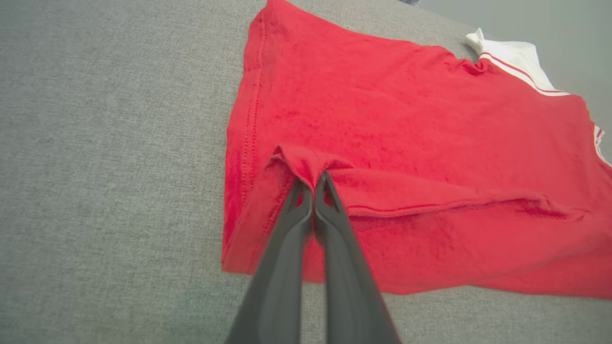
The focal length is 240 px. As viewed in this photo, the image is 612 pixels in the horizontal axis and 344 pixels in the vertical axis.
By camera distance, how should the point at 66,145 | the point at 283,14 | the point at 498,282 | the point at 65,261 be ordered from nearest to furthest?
the point at 65,261, the point at 66,145, the point at 498,282, the point at 283,14

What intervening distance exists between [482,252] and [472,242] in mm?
11

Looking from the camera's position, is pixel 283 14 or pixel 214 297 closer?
pixel 214 297

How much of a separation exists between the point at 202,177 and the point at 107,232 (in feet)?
0.189

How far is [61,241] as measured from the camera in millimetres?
118

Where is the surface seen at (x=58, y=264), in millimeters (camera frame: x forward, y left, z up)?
(114, 130, -54)

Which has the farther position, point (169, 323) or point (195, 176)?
point (195, 176)

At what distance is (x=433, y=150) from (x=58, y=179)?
0.261 m

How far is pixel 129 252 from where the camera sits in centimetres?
12.4

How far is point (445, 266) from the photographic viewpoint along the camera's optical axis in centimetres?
15.3

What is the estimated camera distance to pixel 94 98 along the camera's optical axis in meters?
0.153

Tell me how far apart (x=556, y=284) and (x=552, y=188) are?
0.304ft

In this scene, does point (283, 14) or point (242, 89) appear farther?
point (283, 14)

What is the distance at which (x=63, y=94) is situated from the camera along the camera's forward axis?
15.0cm

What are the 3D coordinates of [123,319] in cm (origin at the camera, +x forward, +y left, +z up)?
(11.3, 9.4, -8.0)

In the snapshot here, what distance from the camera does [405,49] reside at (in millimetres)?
237

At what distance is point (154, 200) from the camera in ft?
0.446

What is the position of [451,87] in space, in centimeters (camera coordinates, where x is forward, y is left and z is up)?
(23.4, -14.7, 7.7)

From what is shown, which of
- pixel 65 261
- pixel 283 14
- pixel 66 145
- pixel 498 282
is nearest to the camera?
pixel 65 261

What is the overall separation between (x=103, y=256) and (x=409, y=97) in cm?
25.1

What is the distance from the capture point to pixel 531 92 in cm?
26.2

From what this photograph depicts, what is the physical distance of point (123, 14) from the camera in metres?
0.190
